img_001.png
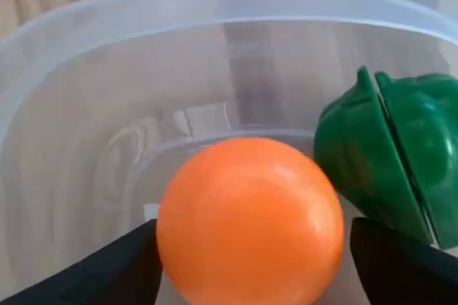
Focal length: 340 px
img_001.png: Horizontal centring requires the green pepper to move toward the left.
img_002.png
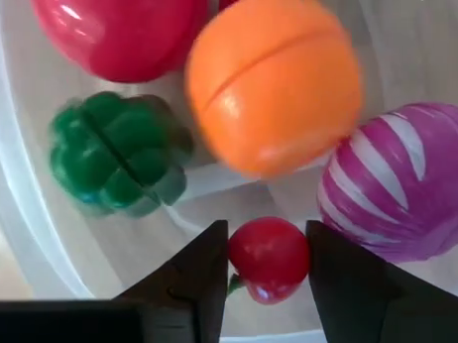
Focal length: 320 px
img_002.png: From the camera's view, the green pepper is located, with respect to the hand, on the left.
